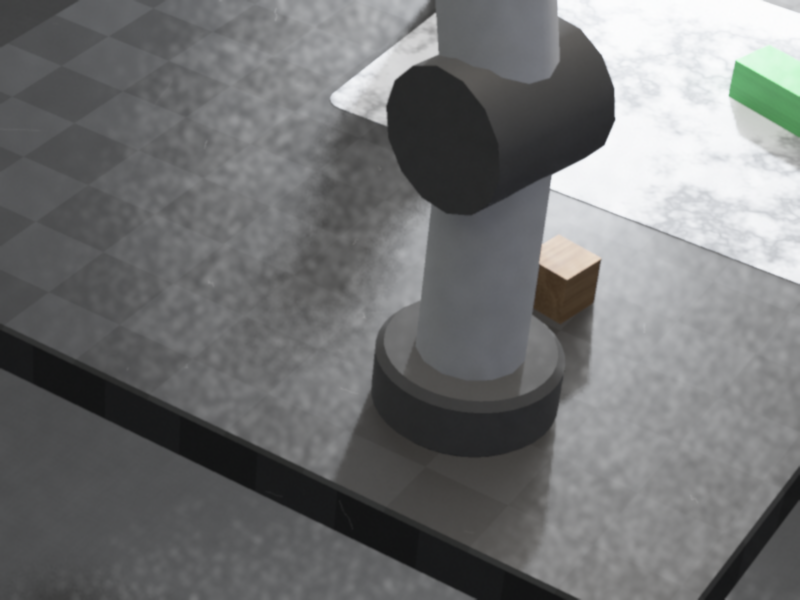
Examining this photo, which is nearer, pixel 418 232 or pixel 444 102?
pixel 444 102

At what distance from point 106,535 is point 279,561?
156mm

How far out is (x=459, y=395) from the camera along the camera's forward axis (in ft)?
3.528

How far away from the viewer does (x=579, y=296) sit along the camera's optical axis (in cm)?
118.9

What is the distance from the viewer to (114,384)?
1119mm

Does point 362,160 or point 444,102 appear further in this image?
point 362,160

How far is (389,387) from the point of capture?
109.0cm

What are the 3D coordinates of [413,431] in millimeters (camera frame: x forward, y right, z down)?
(1089, 7, 63)

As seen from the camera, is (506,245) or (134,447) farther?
(134,447)

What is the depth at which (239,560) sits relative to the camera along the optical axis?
2002 millimetres

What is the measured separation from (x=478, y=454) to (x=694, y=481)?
106 mm

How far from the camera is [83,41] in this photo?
1.380 metres

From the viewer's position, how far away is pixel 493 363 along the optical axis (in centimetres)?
108.1

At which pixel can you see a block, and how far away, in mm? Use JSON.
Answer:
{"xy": [565, 279], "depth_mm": 1171}

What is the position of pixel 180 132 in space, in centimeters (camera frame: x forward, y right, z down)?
(130.6, -12.7, -9.7)

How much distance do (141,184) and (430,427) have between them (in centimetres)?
26.9

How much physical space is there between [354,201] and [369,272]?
6.8 centimetres

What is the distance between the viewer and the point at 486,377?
108.5 centimetres
